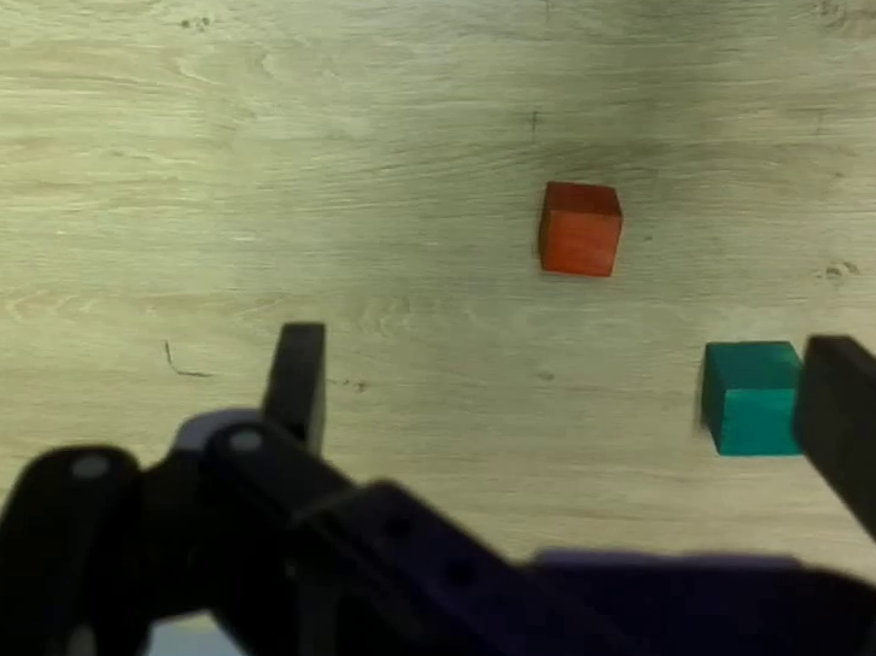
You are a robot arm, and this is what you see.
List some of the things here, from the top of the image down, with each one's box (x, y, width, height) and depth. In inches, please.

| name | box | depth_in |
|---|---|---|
| red cube | [538, 182, 85, 94] | 19.2 |
| green cube | [701, 341, 100, 115] | 20.3 |

